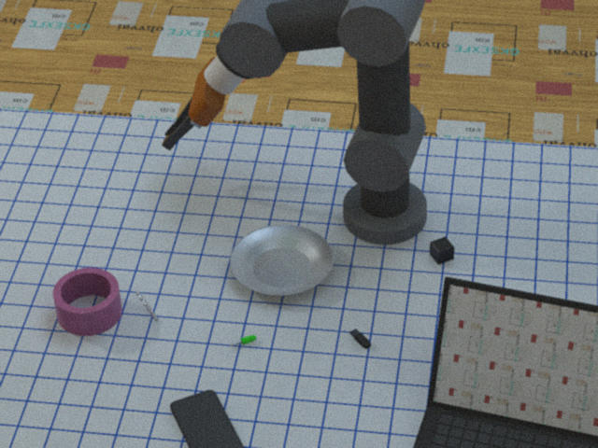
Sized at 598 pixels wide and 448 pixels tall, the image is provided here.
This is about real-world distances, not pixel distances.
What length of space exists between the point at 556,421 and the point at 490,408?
93 mm

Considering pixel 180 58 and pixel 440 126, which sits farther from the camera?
pixel 180 58

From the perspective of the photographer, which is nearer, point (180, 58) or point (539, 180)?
point (539, 180)

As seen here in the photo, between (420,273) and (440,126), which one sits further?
(440,126)

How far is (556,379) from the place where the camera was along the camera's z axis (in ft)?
6.989

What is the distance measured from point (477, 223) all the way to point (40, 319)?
705 mm

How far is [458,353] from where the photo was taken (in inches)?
85.12

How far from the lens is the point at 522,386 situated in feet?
7.044

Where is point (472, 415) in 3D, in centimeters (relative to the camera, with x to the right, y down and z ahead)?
(24.2, 26.8, 217.9)

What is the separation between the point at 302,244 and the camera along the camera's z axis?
2460mm

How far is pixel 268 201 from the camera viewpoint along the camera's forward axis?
2.555m

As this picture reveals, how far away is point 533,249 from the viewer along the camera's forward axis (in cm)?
244.7

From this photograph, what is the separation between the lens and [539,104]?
3707mm

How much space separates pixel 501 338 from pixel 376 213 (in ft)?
1.299

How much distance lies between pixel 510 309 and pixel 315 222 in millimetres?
482

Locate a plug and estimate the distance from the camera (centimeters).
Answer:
(361, 339), 230.1 centimeters

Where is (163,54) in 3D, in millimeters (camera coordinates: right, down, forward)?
(-340, -425, 3909)

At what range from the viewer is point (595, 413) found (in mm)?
2126
